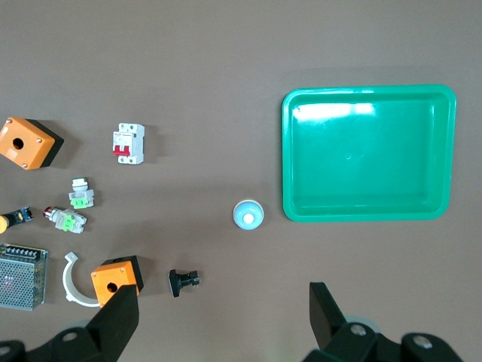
**Question:** How about the green tray, does it exceed 20 inches across? Yes or no?
**Answer:** No.

**Question:** At what distance from the camera does the white curved clip appear? Give it in inches.
**Answer:** 25.3 inches.

**Question:** i need the depth for the green tray
Give it in inches.
**Answer:** 23.4 inches.

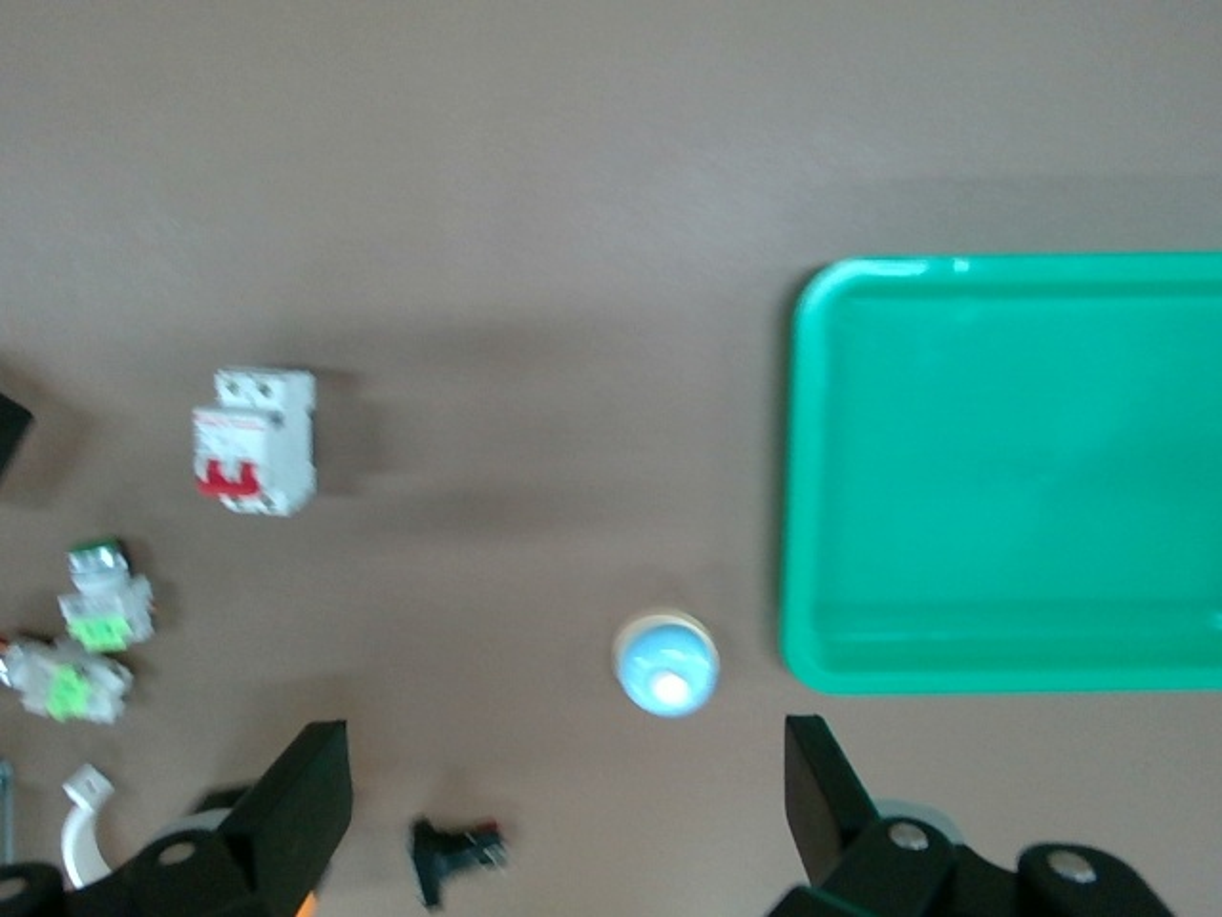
**Question:** How about the circuit breaker at (256, 434), does it exceed 3.4 inches across? Yes or no?
**Answer:** No.

**Question:** At what distance from the camera does the circuit breaker at (256, 434) appear? Give it in inches.
**Answer:** 15.1 inches.

**Question:** i need the depth for the green tray
Give it in inches.
**Answer:** 18.0 inches.

